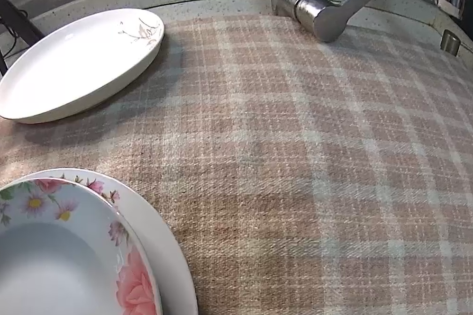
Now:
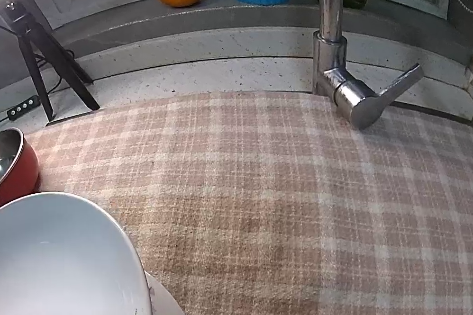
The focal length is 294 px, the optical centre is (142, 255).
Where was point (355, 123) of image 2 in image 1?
[320, 36]
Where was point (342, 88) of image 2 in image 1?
[301, 3]
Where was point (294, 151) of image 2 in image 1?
[259, 60]
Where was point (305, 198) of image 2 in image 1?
[278, 97]
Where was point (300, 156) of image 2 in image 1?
[266, 63]
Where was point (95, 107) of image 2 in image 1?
hidden
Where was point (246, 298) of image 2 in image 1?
[229, 197]
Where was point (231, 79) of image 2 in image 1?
[188, 17]
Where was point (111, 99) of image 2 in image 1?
hidden
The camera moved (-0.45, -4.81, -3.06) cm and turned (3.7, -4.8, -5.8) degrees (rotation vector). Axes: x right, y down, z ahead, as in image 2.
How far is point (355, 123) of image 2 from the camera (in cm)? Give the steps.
In image 1: (320, 36)
Lens distortion: too large to triangulate
Depth ≈ 19.9 cm
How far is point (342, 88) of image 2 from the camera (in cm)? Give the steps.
In image 1: (301, 3)
Lens distortion: too large to triangulate
Depth ≈ 19.2 cm
